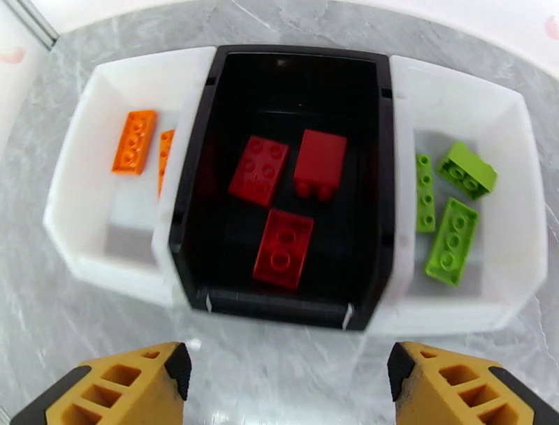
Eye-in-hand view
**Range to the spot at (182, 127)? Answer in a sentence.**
From the viewpoint of this photo, the spot at (182, 127) is 16.6cm away.

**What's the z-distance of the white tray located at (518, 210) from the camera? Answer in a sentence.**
The z-distance from the camera to the white tray located at (518, 210) is 16.4cm.

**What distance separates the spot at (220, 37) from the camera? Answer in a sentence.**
The camera sees the spot at (220, 37) at a depth of 27.7cm.

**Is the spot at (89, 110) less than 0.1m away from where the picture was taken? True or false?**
False.

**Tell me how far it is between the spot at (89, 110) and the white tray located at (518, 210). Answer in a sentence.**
As the crow flies, the spot at (89, 110) to the white tray located at (518, 210) is 34.6cm.

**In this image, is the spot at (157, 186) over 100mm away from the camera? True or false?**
True.

